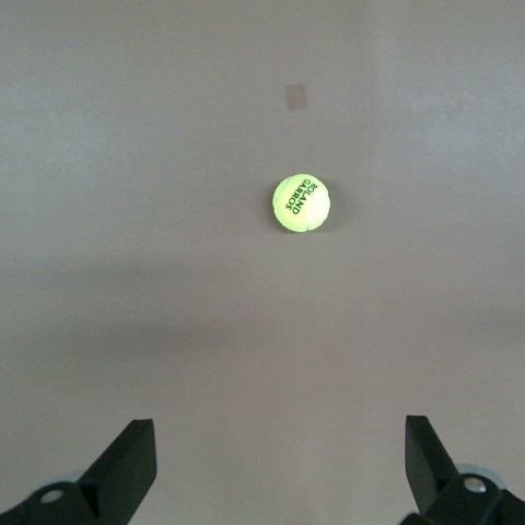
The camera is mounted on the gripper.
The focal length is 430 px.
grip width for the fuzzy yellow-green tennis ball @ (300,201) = 6.6 cm
